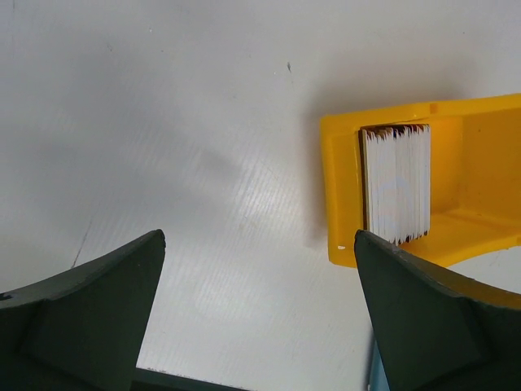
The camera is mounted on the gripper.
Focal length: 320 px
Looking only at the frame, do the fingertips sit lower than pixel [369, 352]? No.
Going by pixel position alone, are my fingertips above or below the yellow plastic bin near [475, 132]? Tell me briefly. The fingertips appear below the yellow plastic bin near [475, 132] in the picture.
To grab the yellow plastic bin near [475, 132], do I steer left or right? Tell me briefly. The answer is right.
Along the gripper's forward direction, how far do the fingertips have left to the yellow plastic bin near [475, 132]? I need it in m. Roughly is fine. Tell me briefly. 0.16 meters or so.
